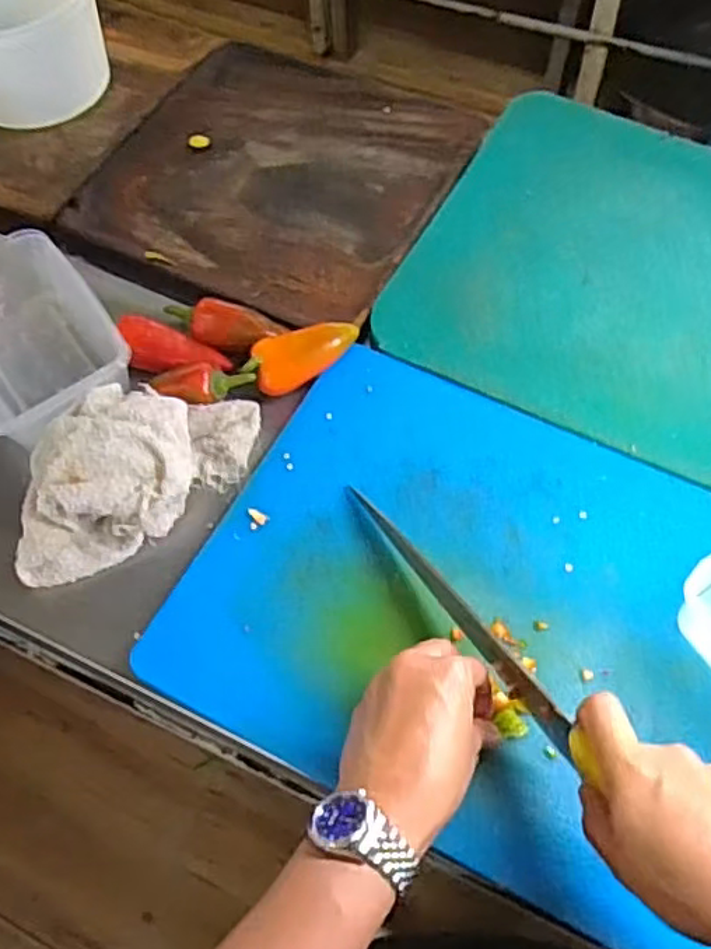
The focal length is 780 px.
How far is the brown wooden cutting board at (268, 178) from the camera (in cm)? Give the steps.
Edge pixels: (55, 228), (487, 121)
True span ~ 42.0 cm
Apparent span = sqrt((487 - 55)**2 + (228 - 121)**2) = 445 px
Distance from the camera = focal length * true span / apparent span = 780 * 42.0 / 445 = 73.6 cm
